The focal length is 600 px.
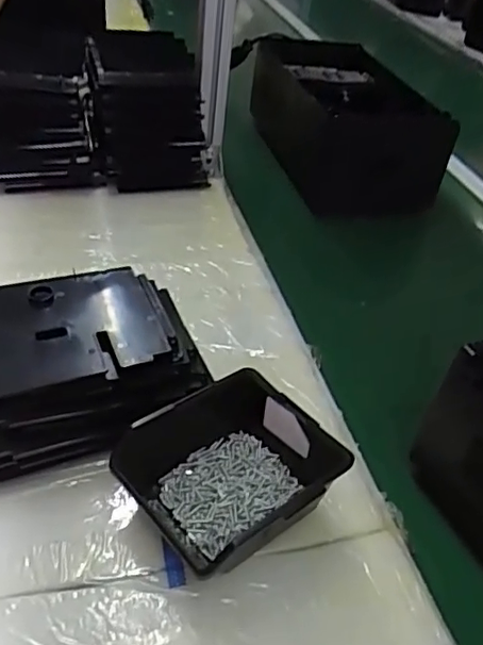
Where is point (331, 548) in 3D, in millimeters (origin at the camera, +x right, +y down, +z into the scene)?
(66, 165, 426)

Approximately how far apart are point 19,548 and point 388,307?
2.618 ft

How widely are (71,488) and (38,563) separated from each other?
0.06 m

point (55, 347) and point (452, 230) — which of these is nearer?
point (55, 347)

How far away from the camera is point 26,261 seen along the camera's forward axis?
695mm

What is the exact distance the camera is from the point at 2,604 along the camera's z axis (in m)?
0.38

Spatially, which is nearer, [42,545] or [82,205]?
[42,545]

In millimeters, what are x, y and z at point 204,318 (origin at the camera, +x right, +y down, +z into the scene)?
(-38, -3, 623)

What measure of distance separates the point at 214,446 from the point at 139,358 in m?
0.09

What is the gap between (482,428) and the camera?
445 mm

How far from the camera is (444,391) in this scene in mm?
455

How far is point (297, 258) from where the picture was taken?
3.225ft

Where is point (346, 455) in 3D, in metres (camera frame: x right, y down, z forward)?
(0.073, 0.093, 0.412)

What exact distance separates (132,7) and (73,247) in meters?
1.12

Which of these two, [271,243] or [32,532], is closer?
[32,532]

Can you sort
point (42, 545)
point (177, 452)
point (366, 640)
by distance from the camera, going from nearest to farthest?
point (366, 640) → point (42, 545) → point (177, 452)

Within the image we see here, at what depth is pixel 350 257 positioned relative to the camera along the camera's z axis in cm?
97.5

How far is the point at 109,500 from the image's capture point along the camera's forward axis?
1.450ft

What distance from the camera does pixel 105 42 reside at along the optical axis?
36.60 inches

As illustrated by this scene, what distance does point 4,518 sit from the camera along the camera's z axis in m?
0.42

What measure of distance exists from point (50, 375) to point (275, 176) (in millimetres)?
586

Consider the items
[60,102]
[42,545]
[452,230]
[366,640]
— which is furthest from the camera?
[452,230]

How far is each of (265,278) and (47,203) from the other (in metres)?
0.30
